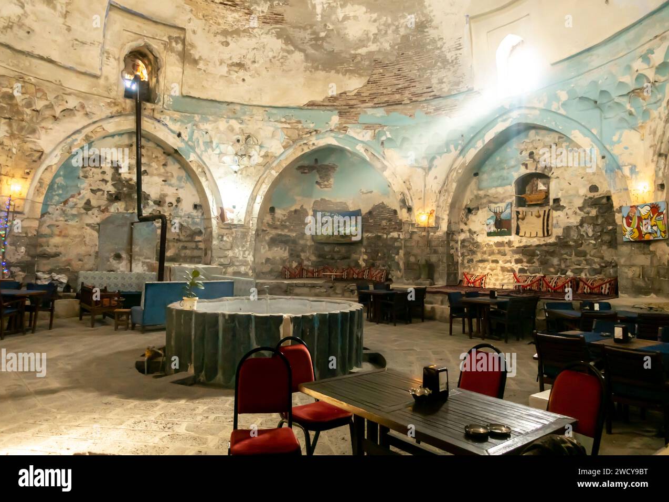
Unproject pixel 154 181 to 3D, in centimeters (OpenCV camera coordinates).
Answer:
(-526, -202, 1234)

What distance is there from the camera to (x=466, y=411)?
2.31 meters

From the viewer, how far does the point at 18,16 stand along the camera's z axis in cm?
934

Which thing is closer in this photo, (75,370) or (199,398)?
(199,398)

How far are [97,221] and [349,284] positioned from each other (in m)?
7.32

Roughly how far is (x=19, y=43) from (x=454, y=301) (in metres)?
11.1

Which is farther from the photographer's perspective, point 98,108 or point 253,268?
point 253,268

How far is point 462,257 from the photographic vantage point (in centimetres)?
1279

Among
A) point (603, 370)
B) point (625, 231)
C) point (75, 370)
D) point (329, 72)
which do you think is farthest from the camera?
point (329, 72)

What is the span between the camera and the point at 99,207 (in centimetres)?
1155

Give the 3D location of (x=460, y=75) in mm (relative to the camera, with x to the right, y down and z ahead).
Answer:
(3525, -4893, 11839)

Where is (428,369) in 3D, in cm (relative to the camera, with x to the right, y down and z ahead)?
(56, 70, 252)

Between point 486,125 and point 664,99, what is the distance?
421 cm

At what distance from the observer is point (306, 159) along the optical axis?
14.3 metres

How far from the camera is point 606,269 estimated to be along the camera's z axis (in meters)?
9.89

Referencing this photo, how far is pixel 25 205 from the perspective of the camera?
9829 mm

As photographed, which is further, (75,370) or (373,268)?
(373,268)

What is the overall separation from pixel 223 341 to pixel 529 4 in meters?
10.5

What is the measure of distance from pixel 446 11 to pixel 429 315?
831 cm

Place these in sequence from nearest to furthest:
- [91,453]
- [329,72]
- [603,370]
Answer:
[91,453], [603,370], [329,72]

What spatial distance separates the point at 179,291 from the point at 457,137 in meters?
8.49

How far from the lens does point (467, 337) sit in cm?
834

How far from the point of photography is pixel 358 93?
1301 centimetres
